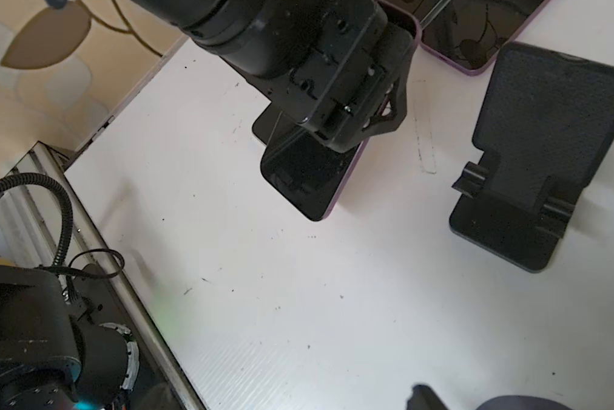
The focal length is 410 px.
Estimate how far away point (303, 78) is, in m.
0.20
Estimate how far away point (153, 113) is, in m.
0.49
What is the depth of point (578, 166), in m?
0.24
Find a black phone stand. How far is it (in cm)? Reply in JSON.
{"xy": [557, 102], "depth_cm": 22.8}
